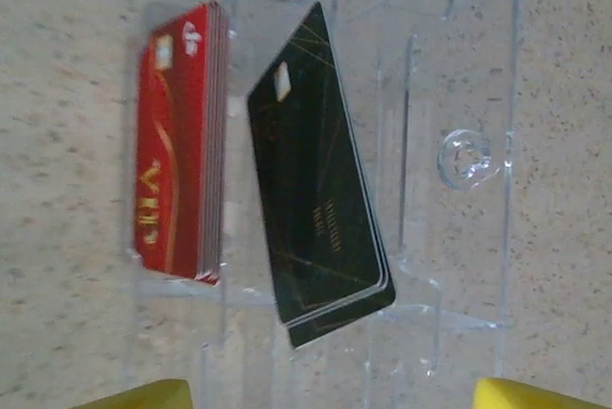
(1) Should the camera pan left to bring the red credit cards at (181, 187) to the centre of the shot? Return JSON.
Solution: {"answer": "yes"}
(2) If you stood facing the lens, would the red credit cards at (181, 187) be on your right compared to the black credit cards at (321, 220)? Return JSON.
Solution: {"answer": "yes"}
